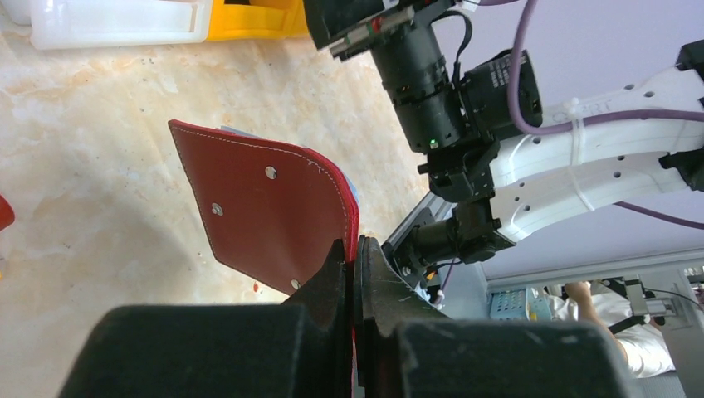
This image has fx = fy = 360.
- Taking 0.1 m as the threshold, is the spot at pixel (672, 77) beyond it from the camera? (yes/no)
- Yes.
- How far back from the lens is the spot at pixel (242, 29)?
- Roughly 31.9 cm.
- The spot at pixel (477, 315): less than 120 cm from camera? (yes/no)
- Yes.
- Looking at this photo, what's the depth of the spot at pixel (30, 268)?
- Roughly 18.5 cm.
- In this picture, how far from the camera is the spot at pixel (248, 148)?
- Roughly 16.7 cm.
